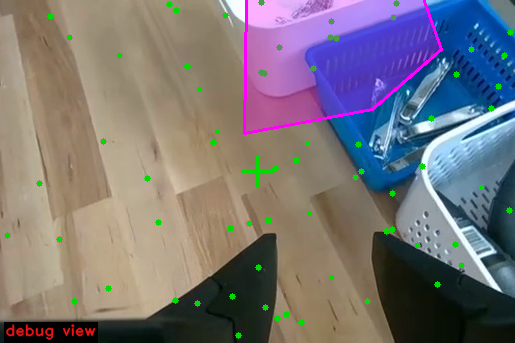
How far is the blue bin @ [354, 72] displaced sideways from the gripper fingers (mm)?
right by 34mm
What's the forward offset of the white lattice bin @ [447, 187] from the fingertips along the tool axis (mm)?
136mm
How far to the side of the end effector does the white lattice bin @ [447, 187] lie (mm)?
right by 99mm
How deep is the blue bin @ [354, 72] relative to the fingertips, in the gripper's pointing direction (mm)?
191mm
